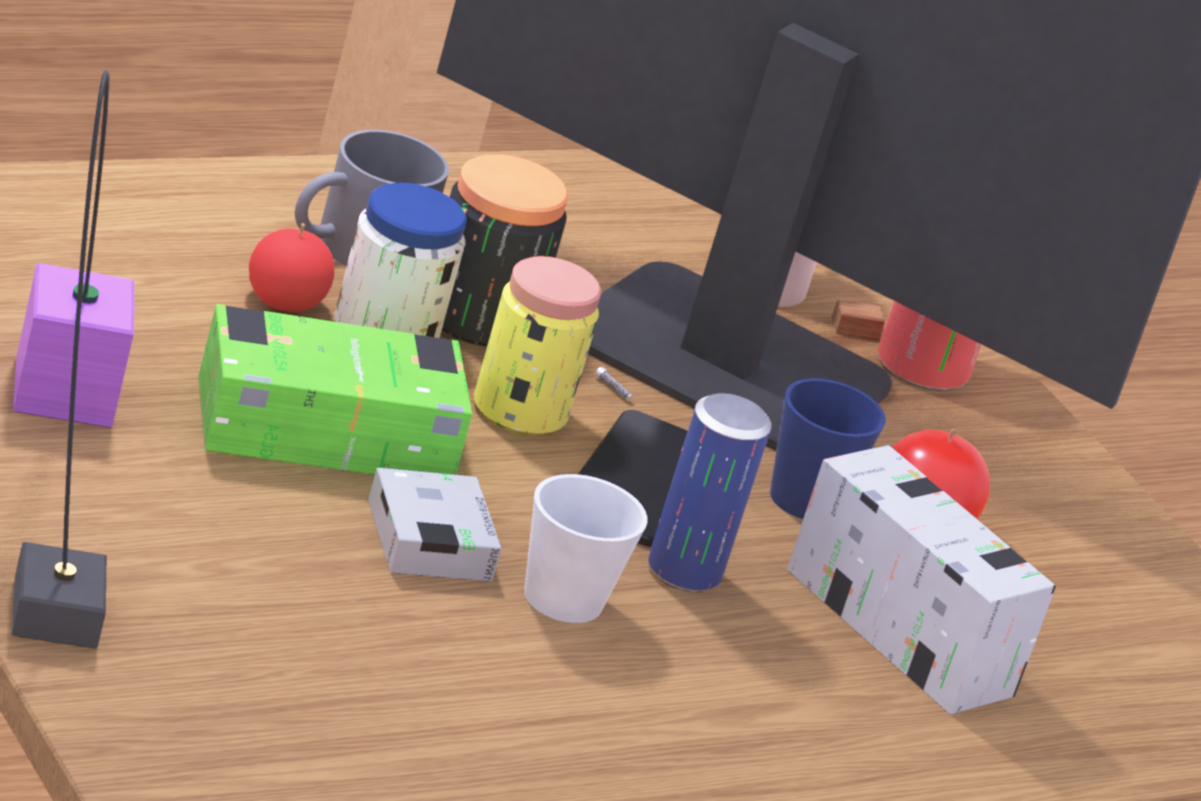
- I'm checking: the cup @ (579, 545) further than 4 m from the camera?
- No
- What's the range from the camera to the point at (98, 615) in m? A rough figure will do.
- Roughly 2.7 m
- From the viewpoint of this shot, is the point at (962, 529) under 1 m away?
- No
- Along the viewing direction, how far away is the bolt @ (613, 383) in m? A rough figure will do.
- Roughly 3.1 m
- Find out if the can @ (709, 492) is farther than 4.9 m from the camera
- No
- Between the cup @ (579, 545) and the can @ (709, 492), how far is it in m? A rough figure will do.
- Roughly 0.1 m
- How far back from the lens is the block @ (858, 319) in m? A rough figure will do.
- Roughly 3.3 m
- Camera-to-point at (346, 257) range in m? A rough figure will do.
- Roughly 3.2 m
